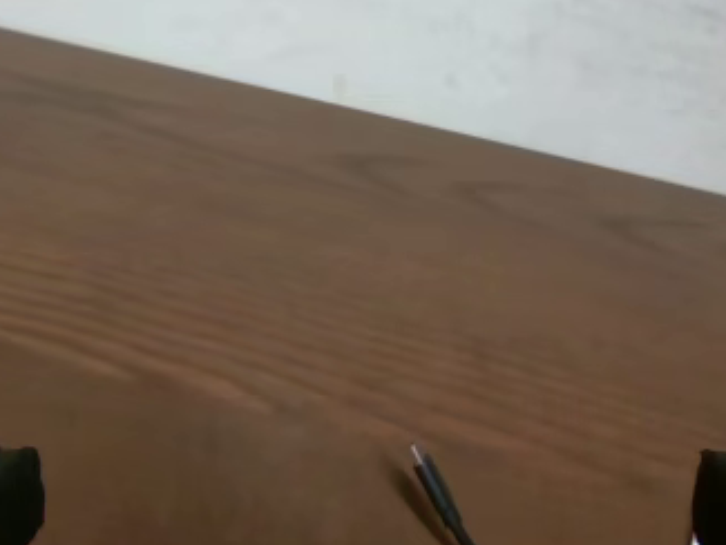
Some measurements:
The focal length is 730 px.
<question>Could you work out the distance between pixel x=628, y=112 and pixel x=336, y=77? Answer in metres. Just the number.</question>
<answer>0.236</answer>
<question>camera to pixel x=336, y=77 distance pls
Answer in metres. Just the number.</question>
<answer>0.580</answer>
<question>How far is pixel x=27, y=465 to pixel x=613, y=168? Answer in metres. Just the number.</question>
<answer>0.573</answer>
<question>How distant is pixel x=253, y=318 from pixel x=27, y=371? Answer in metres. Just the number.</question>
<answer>0.104</answer>
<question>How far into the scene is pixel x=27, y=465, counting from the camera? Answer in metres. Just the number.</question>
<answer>0.093</answer>
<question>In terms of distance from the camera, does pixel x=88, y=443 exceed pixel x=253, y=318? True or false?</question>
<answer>false</answer>
